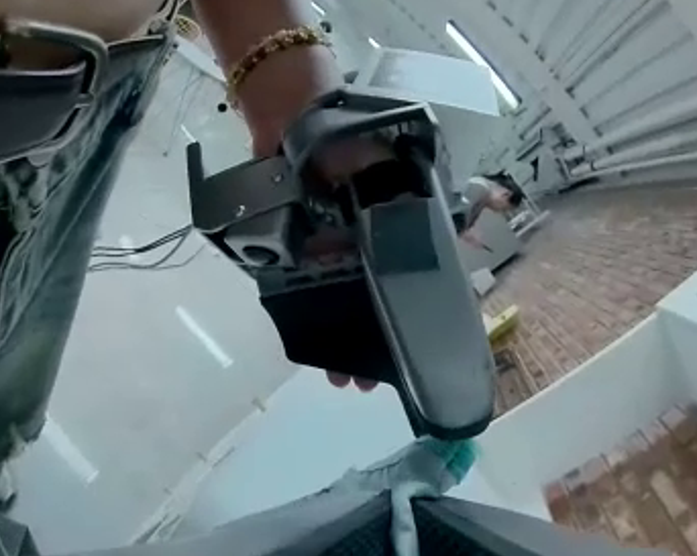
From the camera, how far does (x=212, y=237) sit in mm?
140

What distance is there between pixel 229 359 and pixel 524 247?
8.513ft

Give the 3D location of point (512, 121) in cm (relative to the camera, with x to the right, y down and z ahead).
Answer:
(214.5, -227.2, 378.2)

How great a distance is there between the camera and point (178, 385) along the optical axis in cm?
103.1

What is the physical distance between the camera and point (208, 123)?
218.7 cm

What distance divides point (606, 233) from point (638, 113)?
1278 millimetres

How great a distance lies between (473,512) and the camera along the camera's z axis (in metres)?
0.075

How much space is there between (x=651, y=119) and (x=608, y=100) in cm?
102.9

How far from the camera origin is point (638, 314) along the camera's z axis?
0.805m

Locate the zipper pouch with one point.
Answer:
(404, 489)

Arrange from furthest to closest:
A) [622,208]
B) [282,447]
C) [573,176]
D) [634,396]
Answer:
1. [573,176]
2. [622,208]
3. [634,396]
4. [282,447]

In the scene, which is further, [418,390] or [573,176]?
[573,176]

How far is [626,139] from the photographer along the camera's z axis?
1.723 metres

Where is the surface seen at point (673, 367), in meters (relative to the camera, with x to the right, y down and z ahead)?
(0.669, 0.154, 0.404)

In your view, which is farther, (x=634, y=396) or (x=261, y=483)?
(x=634, y=396)

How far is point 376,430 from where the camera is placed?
15.75 inches

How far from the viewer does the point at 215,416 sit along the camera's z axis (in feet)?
3.416

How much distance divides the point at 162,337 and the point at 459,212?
4.180 feet
